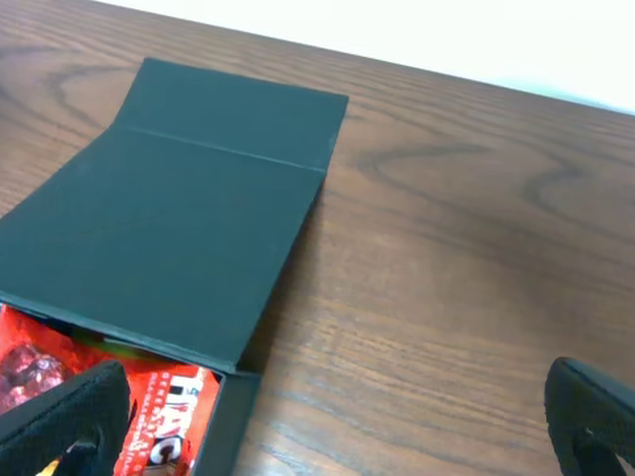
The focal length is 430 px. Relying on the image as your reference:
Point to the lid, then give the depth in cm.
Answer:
[196, 198], 33.5 cm

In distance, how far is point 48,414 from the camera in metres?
0.07

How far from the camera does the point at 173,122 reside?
38.8cm

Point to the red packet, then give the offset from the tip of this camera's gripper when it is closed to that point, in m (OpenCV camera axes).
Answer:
[156,402], offset (-0.097, 0.063, 0.160)

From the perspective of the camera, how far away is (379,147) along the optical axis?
362mm

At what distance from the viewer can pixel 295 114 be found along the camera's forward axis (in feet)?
1.24

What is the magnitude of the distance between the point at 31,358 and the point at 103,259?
72 mm

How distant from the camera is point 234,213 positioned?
32.5cm

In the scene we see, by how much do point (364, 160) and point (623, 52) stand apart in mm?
219

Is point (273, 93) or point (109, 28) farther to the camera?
point (109, 28)

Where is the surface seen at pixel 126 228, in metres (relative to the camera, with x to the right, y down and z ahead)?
(-0.136, -0.007, 0.310)

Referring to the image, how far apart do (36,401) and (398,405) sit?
0.26m

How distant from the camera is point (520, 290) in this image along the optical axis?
0.32 meters

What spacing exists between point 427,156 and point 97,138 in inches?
11.30

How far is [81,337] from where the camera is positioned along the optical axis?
0.28m

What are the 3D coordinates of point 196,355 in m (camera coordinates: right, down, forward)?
(-0.068, 0.066, 0.245)

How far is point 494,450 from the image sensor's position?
0.935 ft

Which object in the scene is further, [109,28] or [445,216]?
[109,28]

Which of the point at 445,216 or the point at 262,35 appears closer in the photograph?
the point at 445,216
